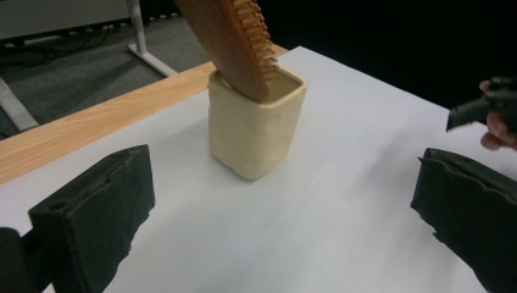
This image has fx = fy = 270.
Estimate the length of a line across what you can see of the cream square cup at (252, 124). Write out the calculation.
Actual span ≈ 9.5 cm
Edge pixels: (209, 124), (295, 124)
Span in pixels = 295 - 209 = 86 px
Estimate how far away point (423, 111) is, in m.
0.483
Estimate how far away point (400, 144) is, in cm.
40.3
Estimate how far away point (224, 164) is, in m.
0.318
